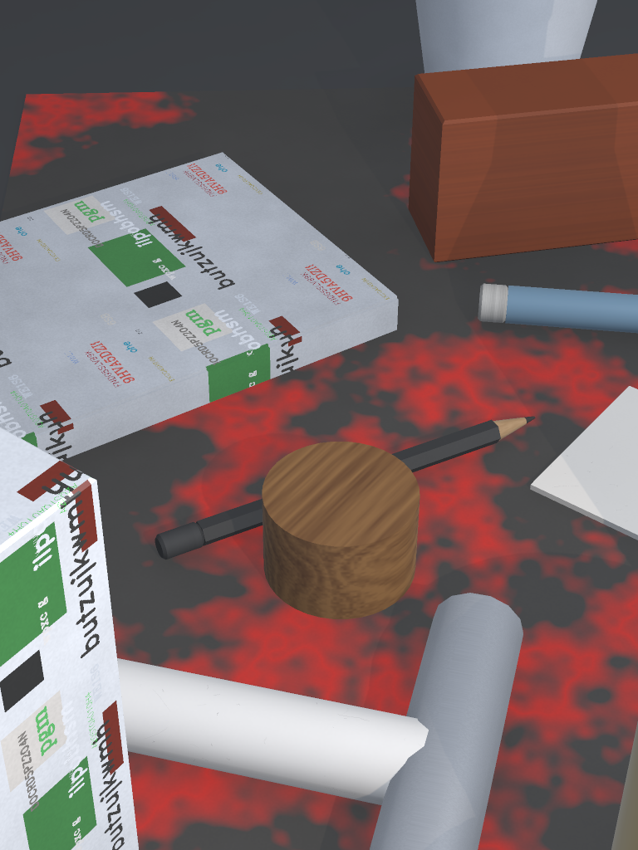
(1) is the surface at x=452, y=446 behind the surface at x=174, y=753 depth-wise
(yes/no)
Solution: Yes.
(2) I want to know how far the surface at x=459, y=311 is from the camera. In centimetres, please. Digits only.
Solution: 60.9
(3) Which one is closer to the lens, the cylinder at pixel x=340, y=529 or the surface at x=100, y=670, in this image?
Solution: surface at x=100, y=670
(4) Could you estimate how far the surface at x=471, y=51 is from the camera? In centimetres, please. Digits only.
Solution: 68.2
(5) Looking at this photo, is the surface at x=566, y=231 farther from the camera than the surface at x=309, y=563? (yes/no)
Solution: Yes.
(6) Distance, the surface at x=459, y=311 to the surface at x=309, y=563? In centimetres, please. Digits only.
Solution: 17.5
